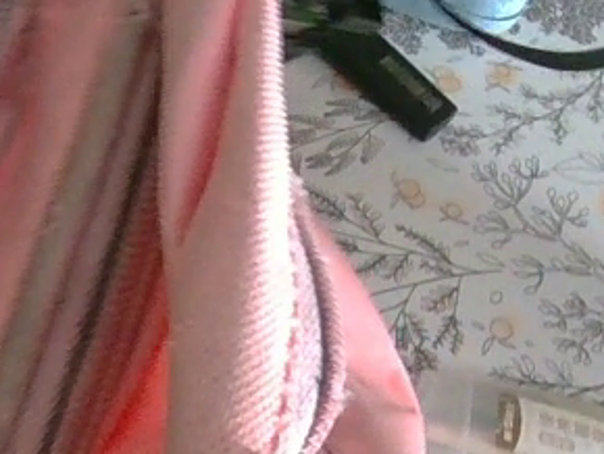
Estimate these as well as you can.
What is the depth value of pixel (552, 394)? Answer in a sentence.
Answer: Measured from the camera, pixel (552, 394) is 31 centimetres away.
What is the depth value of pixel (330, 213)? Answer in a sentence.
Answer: Measured from the camera, pixel (330, 213) is 33 centimetres away.
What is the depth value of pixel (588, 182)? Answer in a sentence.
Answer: Measured from the camera, pixel (588, 182) is 38 centimetres away.
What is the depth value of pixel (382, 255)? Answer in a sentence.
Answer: Measured from the camera, pixel (382, 255) is 33 centimetres away.
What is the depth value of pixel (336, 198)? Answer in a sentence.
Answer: Measured from the camera, pixel (336, 198) is 34 centimetres away.
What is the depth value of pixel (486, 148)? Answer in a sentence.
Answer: Measured from the camera, pixel (486, 148) is 37 centimetres away.
